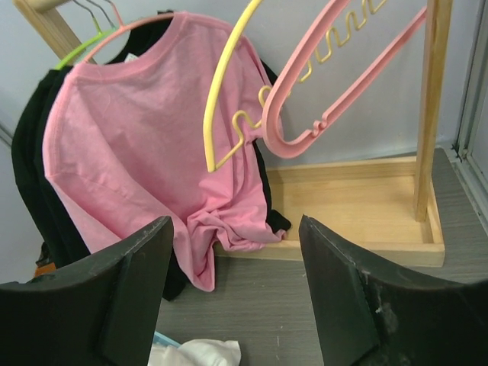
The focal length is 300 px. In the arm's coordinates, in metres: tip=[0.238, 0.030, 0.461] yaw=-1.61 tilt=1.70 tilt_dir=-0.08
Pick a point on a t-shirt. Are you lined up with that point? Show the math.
T-shirt: pixel (130, 117)
Spot straight below the gripper: below the image
Gap right in the image ≈ -0.190 m
Gap up in the image ≈ 0.297 m
Image right, in the arm's axes = (cos(yaw), sin(yaw)) = (cos(-1.61), sin(-1.61)) = (-0.039, -0.999)
Image up, in the arm's axes = (-sin(yaw), cos(yaw)) = (0.999, -0.039)
Move = gap right · image right + gap up · image up = -0.190 · (-0.039, -0.999) + 0.297 · (0.999, -0.039) = (0.304, 0.178) m
Target = tip + move = (0.238, 0.030) + (0.304, 0.178) = (0.542, 0.208) m
Length of the move = √(0.304² + 0.178²) = 0.352 m
Lined up (within 0.02 m)? 0.352 ≥ 0.02, so no
